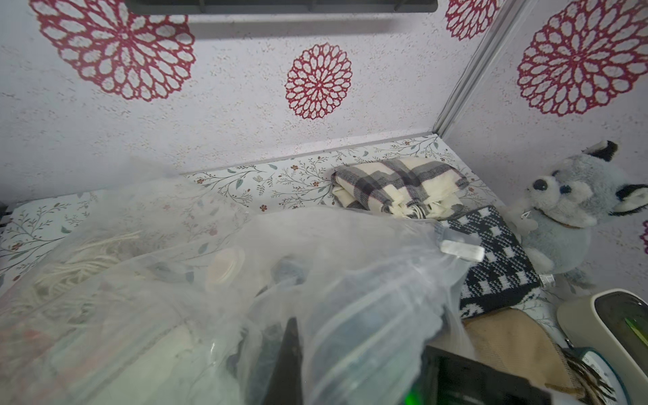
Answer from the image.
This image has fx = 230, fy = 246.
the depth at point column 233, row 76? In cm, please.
46 centimeters
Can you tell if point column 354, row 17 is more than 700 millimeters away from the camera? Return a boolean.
false
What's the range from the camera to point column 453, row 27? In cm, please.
54 centimeters
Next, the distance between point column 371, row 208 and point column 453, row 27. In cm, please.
47 centimeters
